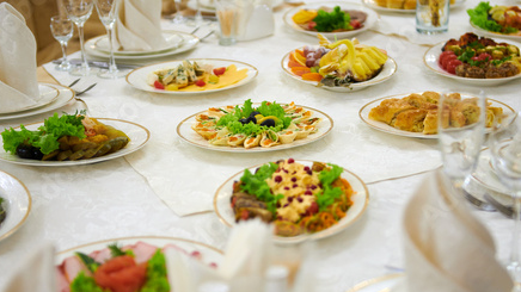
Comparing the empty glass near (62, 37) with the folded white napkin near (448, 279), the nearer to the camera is the folded white napkin.
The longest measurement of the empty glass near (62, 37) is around 12 cm.
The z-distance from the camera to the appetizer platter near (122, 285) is 108 cm.
